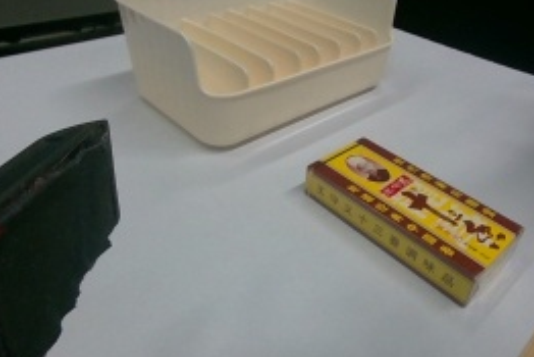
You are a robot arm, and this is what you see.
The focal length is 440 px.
Comparing the box at pixel <433, 225> with the cream plastic tray at pixel <259, 45>, the longer one in reality is the cream plastic tray.
Horizontal move in the image needed to bring the box at pixel <433, 225> to the cream plastic tray at pixel <259, 45>: left.
The box at pixel <433, 225> is the target; the vertical direction the cream plastic tray at pixel <259, 45> needs to travel in the image is down.
Pushing the cream plastic tray at pixel <259, 45> to the box at pixel <433, 225> moves it, in depth from the camera, closer
